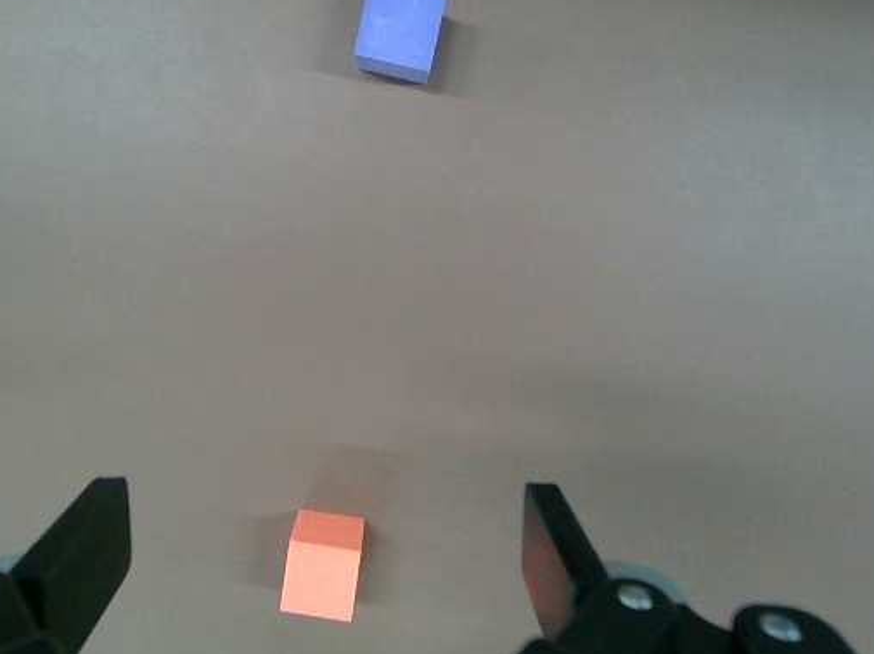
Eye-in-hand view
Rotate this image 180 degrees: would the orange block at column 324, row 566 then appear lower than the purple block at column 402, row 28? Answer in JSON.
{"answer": "no"}
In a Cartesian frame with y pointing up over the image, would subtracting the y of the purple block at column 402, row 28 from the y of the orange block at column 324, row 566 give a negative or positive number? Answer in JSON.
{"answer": "negative"}
